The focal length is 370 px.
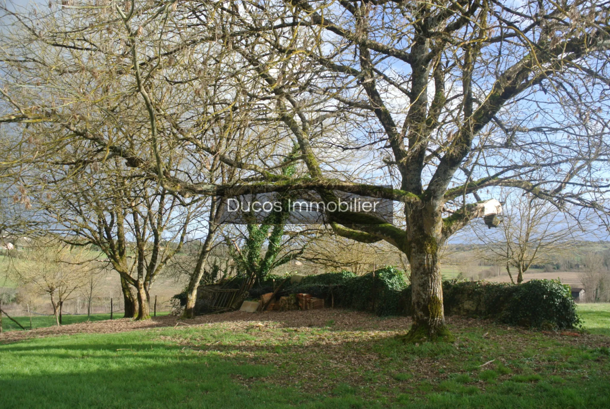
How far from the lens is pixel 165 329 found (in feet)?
34.7

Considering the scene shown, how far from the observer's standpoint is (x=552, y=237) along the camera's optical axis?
1703cm

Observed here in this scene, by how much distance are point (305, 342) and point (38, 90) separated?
694 cm

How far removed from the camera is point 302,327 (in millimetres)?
9922

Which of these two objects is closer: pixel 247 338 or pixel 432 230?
pixel 432 230

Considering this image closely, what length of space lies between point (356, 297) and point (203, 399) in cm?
927

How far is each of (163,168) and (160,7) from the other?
7.99 ft

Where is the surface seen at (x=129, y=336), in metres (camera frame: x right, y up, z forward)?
(-4.45, -3.35, 9.31)

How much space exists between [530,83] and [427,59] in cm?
181

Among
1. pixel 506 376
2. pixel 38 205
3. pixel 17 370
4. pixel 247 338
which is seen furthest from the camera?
pixel 38 205

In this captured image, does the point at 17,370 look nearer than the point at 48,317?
Yes

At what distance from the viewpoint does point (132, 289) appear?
52.6 ft

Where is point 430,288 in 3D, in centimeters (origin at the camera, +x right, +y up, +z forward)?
(234, -157, 688)

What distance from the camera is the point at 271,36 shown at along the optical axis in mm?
6895

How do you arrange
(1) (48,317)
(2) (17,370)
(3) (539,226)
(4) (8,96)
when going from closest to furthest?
(4) (8,96)
(2) (17,370)
(3) (539,226)
(1) (48,317)

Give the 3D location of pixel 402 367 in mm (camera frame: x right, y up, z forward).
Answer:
(1560, -2604, 5875)

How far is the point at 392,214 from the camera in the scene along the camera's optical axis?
11.3 meters

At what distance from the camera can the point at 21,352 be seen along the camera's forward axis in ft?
25.3

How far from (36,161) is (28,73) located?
5.63 feet

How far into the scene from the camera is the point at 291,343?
805cm

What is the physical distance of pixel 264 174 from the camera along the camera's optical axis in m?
7.45

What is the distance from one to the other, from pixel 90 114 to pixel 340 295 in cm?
1052

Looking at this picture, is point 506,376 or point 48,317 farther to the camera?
point 48,317
